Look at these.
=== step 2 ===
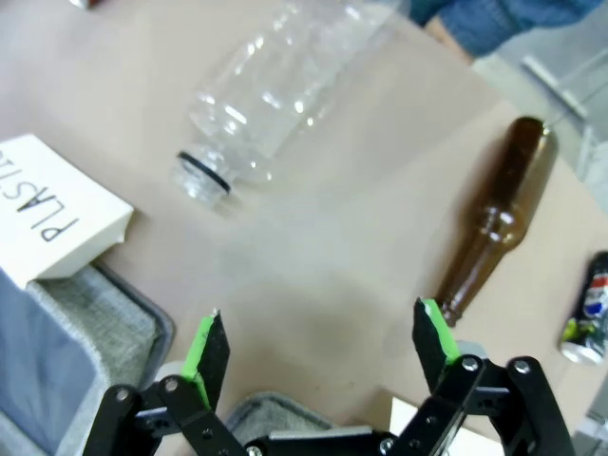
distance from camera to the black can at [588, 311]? 247 millimetres.
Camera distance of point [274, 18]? 269 millimetres.
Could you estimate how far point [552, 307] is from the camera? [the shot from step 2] 274 millimetres.
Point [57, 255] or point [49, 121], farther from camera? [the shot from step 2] Point [49, 121].
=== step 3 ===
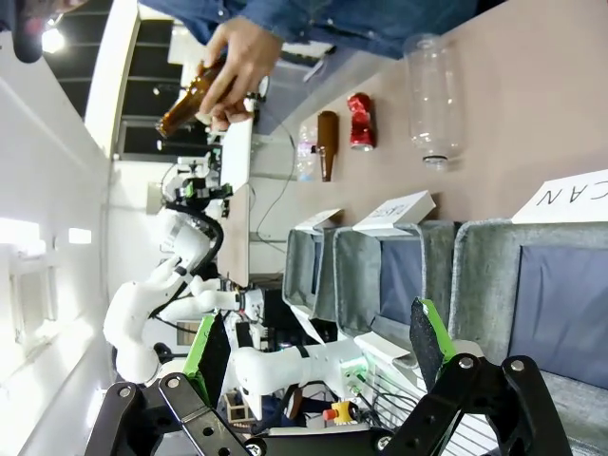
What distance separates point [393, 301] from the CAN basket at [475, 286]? 260 millimetres.
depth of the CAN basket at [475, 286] 413 millimetres.
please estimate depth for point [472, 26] 456 millimetres.
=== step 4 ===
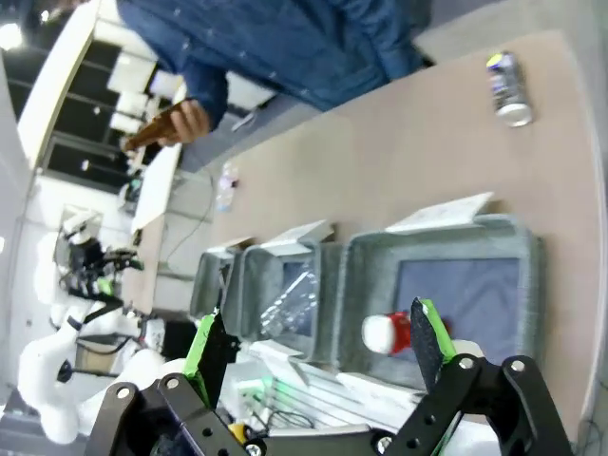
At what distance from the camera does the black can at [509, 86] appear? 404 millimetres.
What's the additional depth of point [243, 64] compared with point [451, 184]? 225 millimetres.
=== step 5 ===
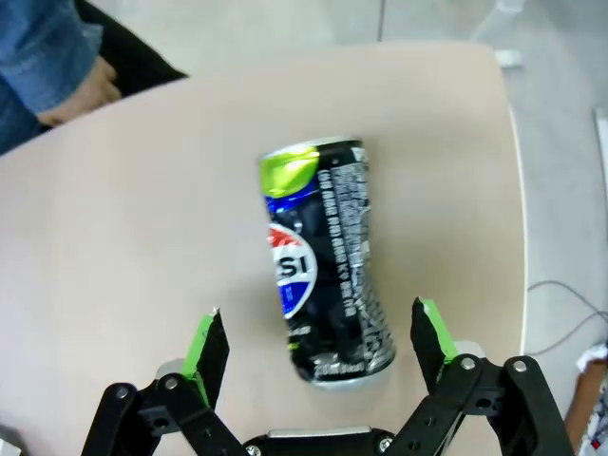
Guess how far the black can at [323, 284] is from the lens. 146 millimetres.
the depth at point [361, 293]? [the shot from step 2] 254 millimetres.
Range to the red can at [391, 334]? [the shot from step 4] 397 millimetres.
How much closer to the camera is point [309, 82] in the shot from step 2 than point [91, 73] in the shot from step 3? 4539 millimetres.
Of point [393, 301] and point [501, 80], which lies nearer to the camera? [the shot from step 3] Point [501, 80].
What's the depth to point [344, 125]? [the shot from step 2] 265 millimetres.
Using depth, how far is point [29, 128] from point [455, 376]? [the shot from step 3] 3376 millimetres.
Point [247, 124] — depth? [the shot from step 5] 186 millimetres.
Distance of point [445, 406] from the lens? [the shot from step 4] 81 millimetres.
